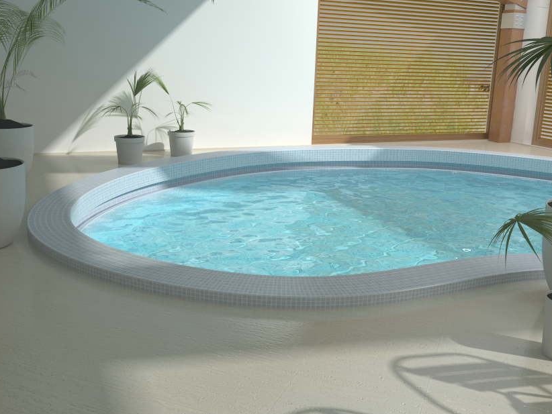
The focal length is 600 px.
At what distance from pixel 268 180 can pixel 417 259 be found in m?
3.60

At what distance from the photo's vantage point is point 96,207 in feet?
21.8

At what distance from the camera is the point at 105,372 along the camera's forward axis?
2.91m

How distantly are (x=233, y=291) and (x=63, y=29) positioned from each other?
6190 millimetres

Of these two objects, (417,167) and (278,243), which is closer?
(278,243)

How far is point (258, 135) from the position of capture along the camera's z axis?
9.96 meters

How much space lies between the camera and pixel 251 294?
3.70 metres

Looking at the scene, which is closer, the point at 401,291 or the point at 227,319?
the point at 227,319

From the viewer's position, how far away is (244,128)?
32.3 feet

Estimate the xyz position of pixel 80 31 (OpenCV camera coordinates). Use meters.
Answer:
(-2.79, -2.50, 8.48)

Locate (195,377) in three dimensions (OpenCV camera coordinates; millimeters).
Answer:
(-386, 821, 2892)

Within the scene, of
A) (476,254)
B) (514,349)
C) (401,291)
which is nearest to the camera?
(514,349)

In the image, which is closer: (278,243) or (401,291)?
(401,291)

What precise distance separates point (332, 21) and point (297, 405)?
351 inches

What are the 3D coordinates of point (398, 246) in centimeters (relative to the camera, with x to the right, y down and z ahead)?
(120, 39, 584)

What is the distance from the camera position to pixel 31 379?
9.29 ft

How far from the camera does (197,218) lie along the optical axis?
21.6 feet

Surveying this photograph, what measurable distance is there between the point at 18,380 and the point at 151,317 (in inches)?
34.2

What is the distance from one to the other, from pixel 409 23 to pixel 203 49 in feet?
13.9

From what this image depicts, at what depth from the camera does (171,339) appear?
3267 mm

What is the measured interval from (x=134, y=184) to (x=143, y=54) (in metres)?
2.62

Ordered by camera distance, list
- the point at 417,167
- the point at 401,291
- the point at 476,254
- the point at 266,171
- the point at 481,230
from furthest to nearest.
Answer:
the point at 417,167 → the point at 266,171 → the point at 481,230 → the point at 476,254 → the point at 401,291

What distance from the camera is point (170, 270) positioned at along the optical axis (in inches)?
160
